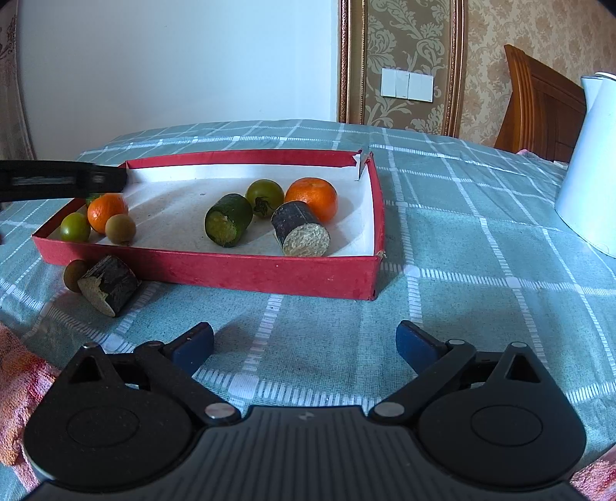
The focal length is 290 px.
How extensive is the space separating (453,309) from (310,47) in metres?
0.870

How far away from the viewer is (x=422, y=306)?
0.174 m

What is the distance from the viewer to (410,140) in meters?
0.497

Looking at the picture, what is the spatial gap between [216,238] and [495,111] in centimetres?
112.0

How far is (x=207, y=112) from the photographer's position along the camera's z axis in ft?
2.658

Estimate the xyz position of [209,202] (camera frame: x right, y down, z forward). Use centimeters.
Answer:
(-9.9, -5.6, 28.1)

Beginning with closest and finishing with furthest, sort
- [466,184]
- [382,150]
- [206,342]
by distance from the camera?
[206,342], [466,184], [382,150]

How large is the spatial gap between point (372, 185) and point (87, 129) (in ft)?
3.586

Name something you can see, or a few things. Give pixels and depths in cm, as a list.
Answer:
- counter (442, 250): 22.1 cm
- green cut cylinder (227, 219): 21.0 cm
- white floor (173, 215): 26.3 cm
- green tomato (74, 227): 20.7 cm
- brown kiwi (120, 228): 21.1 cm
- orange mandarin (107, 212): 22.1 cm

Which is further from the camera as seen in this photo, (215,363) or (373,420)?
(215,363)

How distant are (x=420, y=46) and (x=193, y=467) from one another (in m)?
0.978

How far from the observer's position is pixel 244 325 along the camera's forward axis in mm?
164

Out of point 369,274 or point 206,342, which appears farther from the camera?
point 369,274

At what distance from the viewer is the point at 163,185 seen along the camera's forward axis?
0.322 m

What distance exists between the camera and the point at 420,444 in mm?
44

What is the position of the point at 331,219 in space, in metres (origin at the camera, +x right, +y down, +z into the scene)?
(0.023, -0.033, 0.252)

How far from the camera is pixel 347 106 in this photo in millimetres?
755

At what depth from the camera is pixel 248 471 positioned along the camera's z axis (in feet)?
0.127
